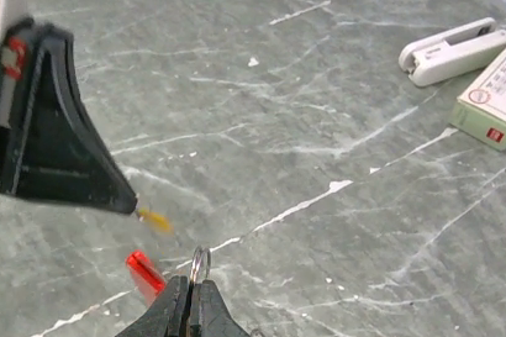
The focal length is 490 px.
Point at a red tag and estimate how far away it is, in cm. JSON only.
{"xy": [15, 49], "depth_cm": 25.3}
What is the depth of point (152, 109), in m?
0.494
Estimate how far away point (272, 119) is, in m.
0.474
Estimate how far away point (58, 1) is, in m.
0.604
